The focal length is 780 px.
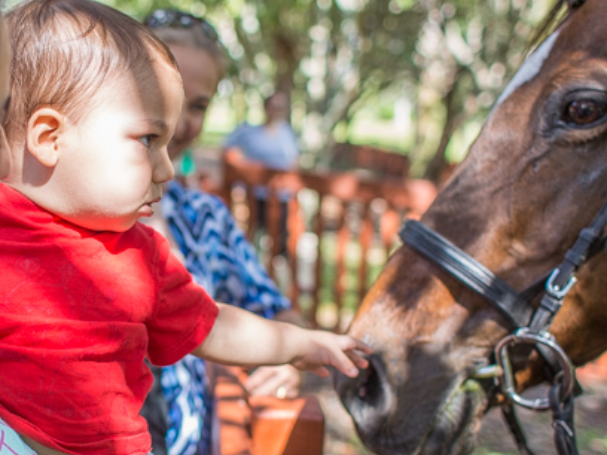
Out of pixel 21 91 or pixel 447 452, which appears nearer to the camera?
pixel 21 91

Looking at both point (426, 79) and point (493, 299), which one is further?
point (426, 79)

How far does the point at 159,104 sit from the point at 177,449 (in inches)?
44.9

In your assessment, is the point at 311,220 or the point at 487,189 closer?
the point at 487,189

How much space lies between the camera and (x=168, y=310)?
1.74 meters

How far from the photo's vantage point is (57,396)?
1.47 meters

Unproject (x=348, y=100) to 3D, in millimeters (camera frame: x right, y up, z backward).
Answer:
(1029, 3138, -20023)

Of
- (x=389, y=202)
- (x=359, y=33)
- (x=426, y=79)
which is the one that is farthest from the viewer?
(x=426, y=79)

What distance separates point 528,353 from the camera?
2303 millimetres

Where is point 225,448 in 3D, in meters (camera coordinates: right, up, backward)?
(-0.23, -0.64, -2.24)

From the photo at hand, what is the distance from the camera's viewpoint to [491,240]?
2299 mm

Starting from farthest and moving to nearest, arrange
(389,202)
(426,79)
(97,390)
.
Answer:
(426,79) → (389,202) → (97,390)

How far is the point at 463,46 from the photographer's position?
720 inches

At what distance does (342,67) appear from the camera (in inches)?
713

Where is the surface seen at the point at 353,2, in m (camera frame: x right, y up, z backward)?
(0.99, 4.89, -17.66)

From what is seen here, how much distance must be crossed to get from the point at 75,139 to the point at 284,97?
1109 cm

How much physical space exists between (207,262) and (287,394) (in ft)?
1.96

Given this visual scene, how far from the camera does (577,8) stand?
237 centimetres

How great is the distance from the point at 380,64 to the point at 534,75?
2920cm

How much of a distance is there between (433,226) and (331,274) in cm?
944

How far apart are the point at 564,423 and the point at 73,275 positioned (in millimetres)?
1426

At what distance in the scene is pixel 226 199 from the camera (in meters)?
8.46

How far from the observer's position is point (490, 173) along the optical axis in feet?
7.66
